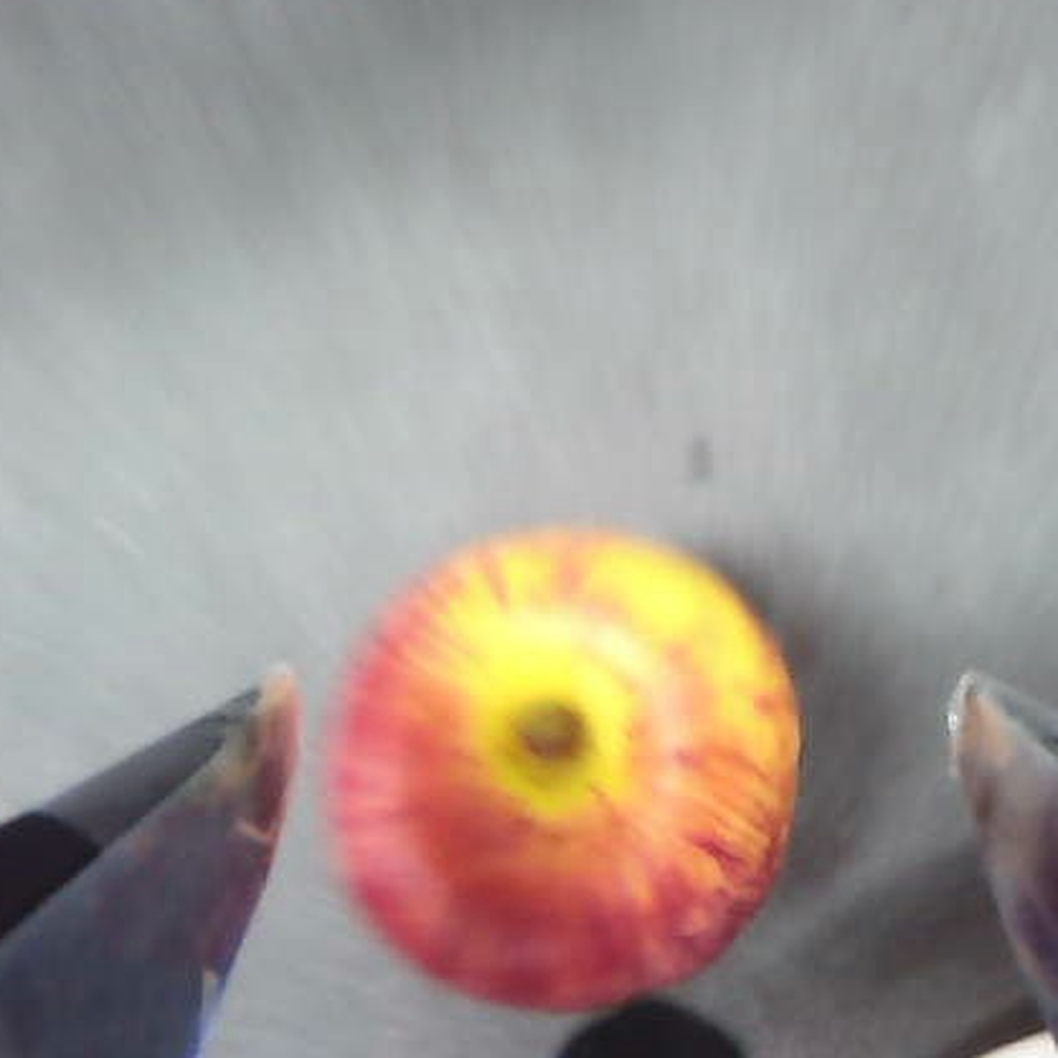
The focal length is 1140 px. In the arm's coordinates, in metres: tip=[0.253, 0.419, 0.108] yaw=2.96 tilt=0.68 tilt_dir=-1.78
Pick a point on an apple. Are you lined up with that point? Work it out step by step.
Apple: at (564, 739)
Spot straight below the gripper: (625, 728)
Error right in the image ≈ -0.009 m
Error up in the image ≈ -0.002 m
Image right, in the arm's axes = (cos(yaw), sin(yaw)) = (cos(2.96), sin(2.96)) = (-0.984, 0.181)
Image up, in the arm's axes = (-sin(yaw), cos(yaw)) = (-0.181, -0.984)
Move = error right × image right + error up × image up = -0.009 × (-0.984, 0.181) + (-0.002) × (-0.181, -0.984) = (0.009, 0.000) m
Goal = tip + move = (0.253, 0.419) + (0.009, 0.000) = (0.262, 0.419) m
Distance to move = √(0.009² + 0.000²) = 0.009 m
Lined up (within 0.02 m)? 0.009 < 0.02, so yes
